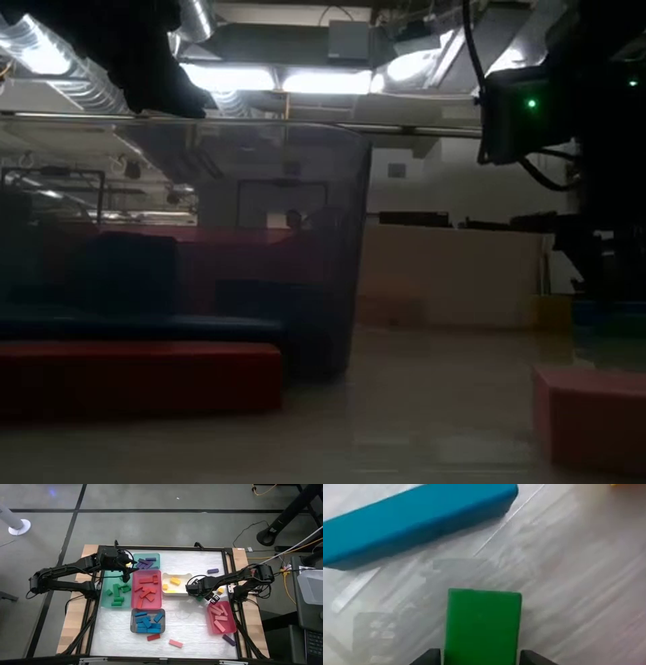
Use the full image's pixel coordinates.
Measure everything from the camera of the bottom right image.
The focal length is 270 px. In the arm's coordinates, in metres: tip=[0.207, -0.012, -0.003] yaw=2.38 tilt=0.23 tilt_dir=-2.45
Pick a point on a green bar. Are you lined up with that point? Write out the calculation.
Green bar: at (480, 662)
Going straight down, the gripper lands at: (483, 658)
Gap right in the picture: about -0.003 m
Gap up in the picture: about 0.004 m
Picture right, in the arm's axes = (cos(yaw), sin(yaw)) = (cos(2.38), sin(2.38)) = (-0.724, 0.690)
Picture up, in the arm's axes = (-sin(yaw), cos(yaw)) = (-0.690, -0.724)
Move = gap right * picture right + gap up * picture up = -0.003 * (-0.724, 0.690) + 0.004 * (-0.690, -0.724) = (-0.001, -0.005) m
Goal = tip + move = (0.207, -0.012) + (-0.001, -0.005) = (0.206, -0.017) m
Distance to move = sqrt((-0.001)^2 + (-0.005)^2) = 0.005 m
Lined up (within 0.02 m)? 0.005 < 0.02, so yes
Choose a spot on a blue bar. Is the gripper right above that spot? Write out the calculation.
Blue bar: at (411, 515)
Going straight down, the gripper lands at: (483, 658)
Gap right in the picture: about -0.026 m
Gap up in the picture: about 0.052 m
Picture right, in the arm's axes = (cos(yaw), sin(yaw)) = (cos(2.38), sin(2.38)) = (-0.724, 0.690)
Picture up, in the arm's axes = (-sin(yaw), cos(yaw)) = (-0.690, -0.724)
Move = gap right * picture right + gap up * picture up = -0.026 * (-0.724, 0.690) + 0.052 * (-0.690, -0.724) = (-0.017, -0.056) m
Goal = tip + move = (0.207, -0.012) + (-0.017, -0.056) = (0.190, -0.068) m
Distance to move = sqrt((-0.017)^2 + (-0.056)^2) = 0.059 m
Lined up (within 0.02 m)? 0.059 >= 0.02, so no
